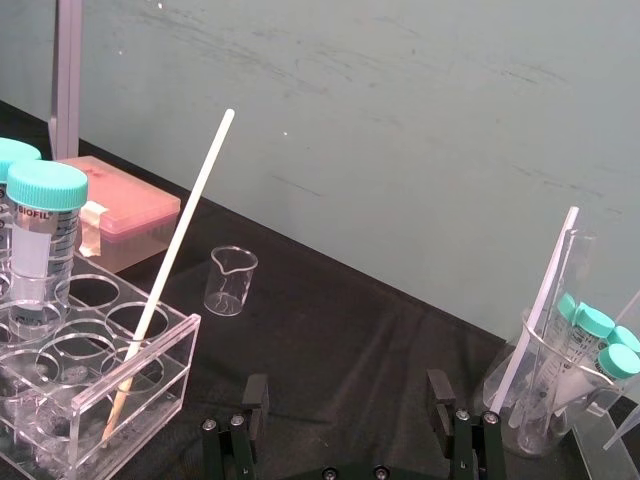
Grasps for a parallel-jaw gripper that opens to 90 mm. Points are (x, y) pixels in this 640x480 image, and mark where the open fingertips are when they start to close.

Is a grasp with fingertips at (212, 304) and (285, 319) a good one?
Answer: No

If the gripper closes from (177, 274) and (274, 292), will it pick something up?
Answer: Yes

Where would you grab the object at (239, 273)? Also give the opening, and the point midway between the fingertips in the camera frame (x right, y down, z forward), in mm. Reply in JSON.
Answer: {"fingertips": [[192, 277], [261, 292]], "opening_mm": 61, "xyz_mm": [-85, 34, 345]}

